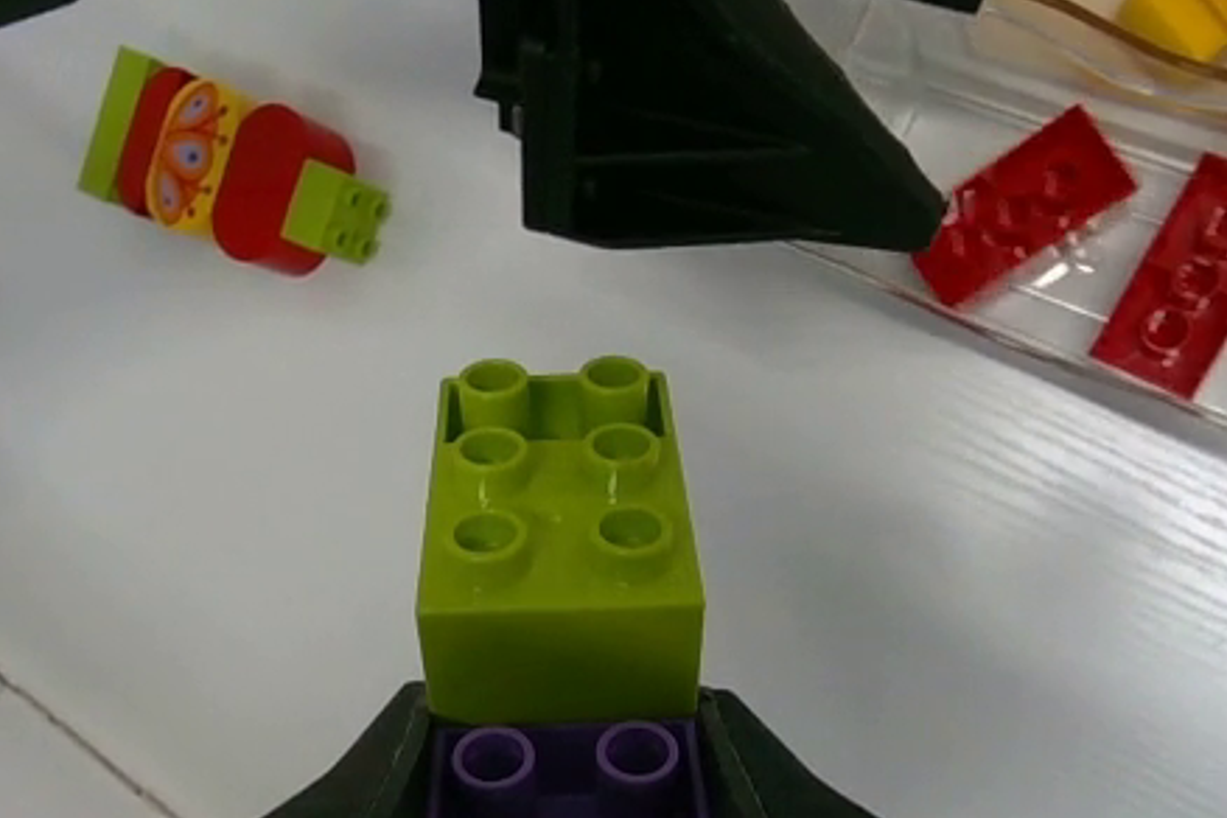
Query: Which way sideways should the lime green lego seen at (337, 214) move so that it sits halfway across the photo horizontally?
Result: right
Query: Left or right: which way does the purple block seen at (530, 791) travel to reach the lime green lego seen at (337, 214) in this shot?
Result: left
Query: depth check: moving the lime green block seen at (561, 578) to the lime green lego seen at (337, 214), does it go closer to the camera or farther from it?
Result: farther
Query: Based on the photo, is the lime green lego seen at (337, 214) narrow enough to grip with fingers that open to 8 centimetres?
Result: yes
